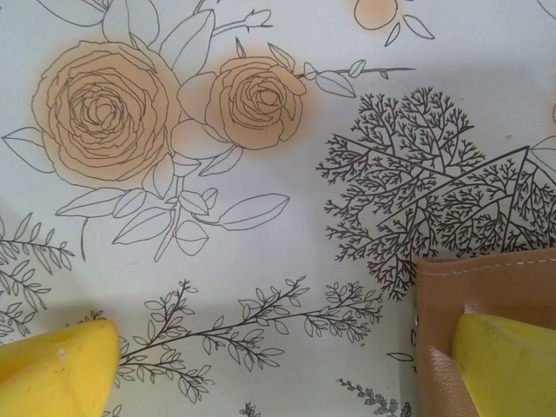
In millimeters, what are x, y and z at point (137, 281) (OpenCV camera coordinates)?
(-40, 20, 95)

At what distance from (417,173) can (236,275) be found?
0.059m

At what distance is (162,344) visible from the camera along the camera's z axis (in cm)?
9.6

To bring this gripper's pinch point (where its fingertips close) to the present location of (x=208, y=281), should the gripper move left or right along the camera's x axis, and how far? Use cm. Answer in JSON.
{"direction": "left", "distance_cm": 2.2}

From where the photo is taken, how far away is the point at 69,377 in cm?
7.4

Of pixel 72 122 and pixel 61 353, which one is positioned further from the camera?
pixel 72 122

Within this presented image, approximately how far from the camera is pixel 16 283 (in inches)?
3.69

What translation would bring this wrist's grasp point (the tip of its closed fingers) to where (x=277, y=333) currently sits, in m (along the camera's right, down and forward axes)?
(-0.003, 0.001, 0.004)

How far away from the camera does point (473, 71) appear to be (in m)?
0.096

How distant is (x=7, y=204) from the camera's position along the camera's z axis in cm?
9.3

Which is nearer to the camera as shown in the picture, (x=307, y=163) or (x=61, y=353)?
(x=61, y=353)

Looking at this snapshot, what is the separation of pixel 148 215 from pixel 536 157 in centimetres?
11.3

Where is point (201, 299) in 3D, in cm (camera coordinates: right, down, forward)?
(-2.3, 2.6, 9.6)

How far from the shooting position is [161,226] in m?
0.095

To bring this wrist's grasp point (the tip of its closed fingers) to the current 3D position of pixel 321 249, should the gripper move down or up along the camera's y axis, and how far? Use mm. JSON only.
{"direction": "up", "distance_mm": 23}

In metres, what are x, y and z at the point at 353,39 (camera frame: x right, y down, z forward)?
(0.020, -0.048, 0.095)

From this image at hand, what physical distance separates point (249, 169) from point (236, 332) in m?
0.046

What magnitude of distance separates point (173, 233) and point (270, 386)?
52 mm

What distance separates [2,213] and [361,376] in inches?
4.41

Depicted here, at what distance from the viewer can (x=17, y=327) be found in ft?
0.309

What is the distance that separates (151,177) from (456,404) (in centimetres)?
10.7

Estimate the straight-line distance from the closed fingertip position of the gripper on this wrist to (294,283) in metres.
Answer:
0.014

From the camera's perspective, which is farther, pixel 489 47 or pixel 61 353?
pixel 489 47

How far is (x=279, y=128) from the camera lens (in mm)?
95

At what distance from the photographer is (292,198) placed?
0.096 meters
